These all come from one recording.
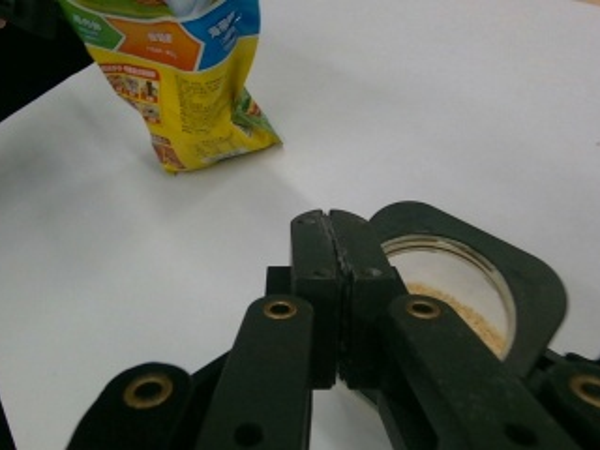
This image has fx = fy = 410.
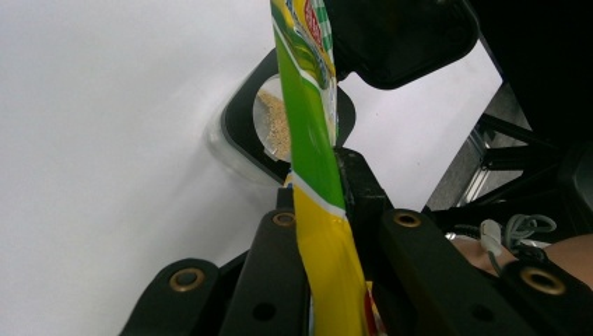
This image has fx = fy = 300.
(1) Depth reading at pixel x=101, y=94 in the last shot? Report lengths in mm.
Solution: It's roughly 213 mm from the lens.
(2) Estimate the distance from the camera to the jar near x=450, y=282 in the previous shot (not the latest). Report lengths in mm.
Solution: That's 148 mm.
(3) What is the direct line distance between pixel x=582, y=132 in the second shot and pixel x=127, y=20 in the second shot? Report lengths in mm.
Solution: I get 1568 mm.
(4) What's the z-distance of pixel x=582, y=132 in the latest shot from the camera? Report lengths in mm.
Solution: About 1178 mm from the camera.
